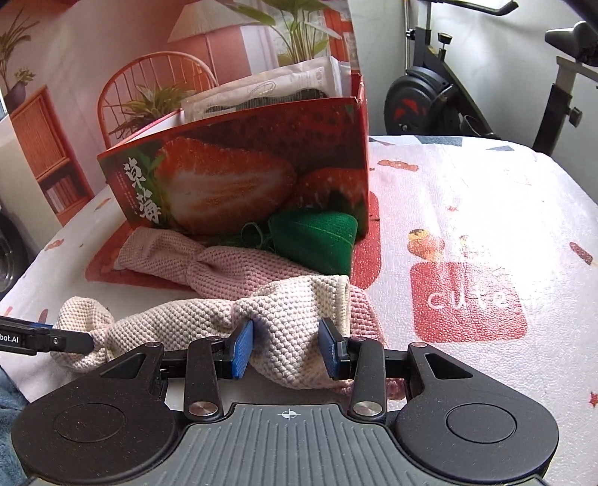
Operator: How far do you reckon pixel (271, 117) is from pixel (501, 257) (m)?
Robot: I get 0.236 meters.
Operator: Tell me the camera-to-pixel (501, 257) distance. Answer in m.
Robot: Somewhere near 0.199 meters.
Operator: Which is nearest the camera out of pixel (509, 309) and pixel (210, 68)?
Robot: pixel (509, 309)
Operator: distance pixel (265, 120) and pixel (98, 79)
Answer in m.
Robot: roughly 0.832 meters
